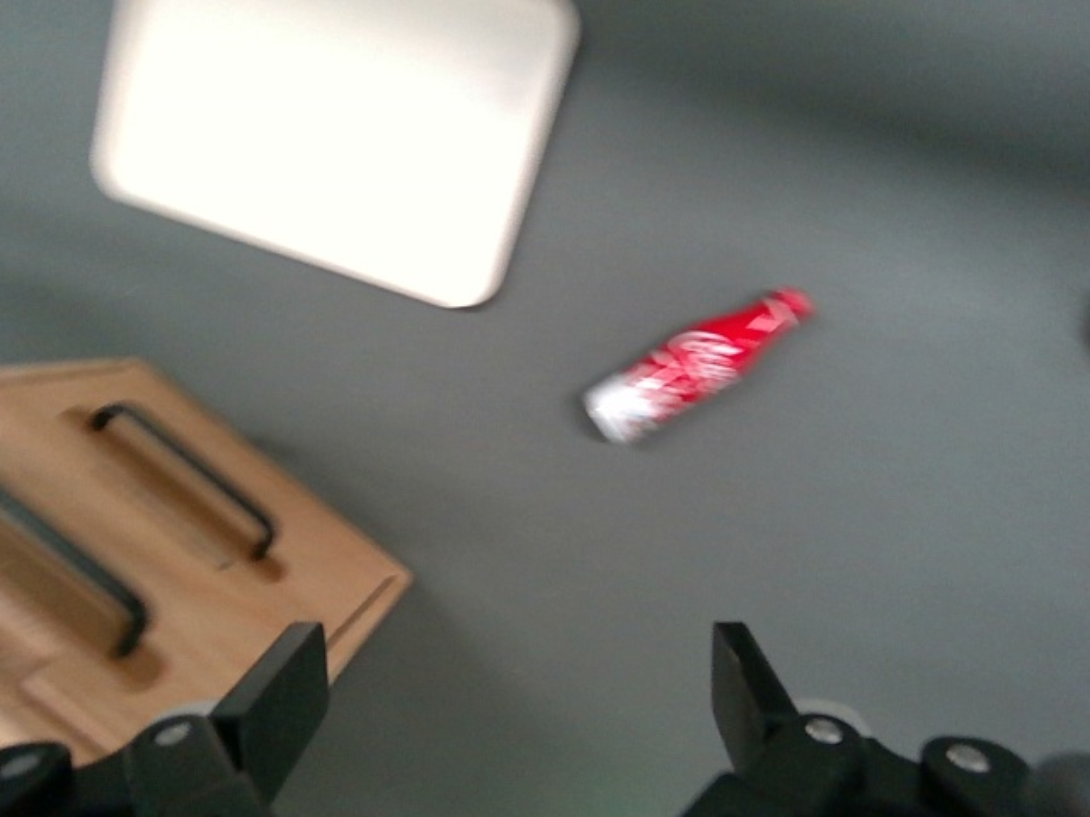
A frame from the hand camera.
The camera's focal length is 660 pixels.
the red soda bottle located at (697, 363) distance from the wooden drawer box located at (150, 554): 42 centimeters
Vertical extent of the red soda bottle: 5 centimeters
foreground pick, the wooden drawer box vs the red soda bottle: the wooden drawer box
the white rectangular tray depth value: 57 centimeters
